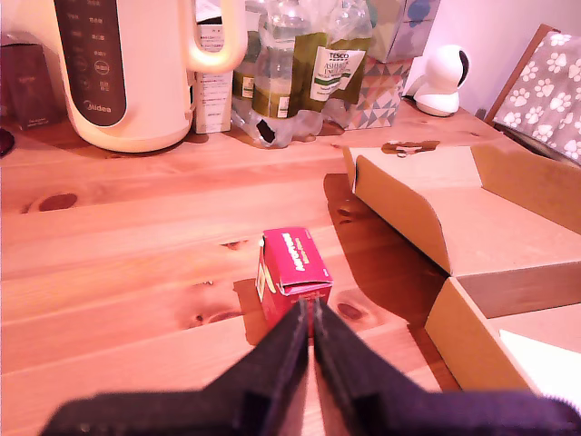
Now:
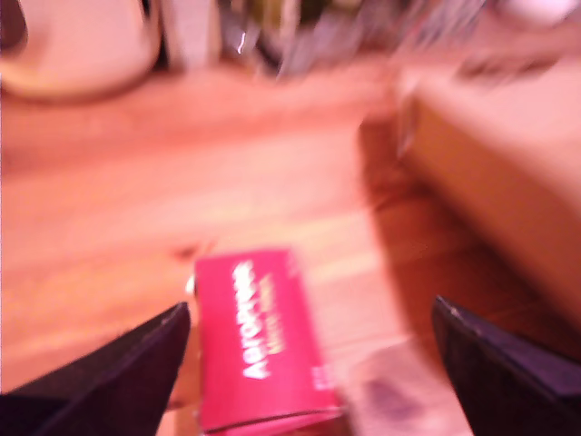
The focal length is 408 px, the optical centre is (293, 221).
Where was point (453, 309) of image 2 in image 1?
on the gripper
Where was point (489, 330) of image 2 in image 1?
on the gripper
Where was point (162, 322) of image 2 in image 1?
on the gripper
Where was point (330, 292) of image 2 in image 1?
hidden
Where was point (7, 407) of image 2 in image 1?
on the gripper
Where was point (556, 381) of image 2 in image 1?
on the gripper
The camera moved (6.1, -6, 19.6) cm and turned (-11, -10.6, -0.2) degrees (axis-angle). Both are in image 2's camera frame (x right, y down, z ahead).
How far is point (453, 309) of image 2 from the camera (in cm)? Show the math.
Same point in image 1: it moves with the camera, so can't triangulate
Estimated depth ≈ 11.6 cm
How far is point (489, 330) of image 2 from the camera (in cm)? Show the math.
Same point in image 1: it moves with the camera, so can't triangulate
Estimated depth ≈ 10.2 cm
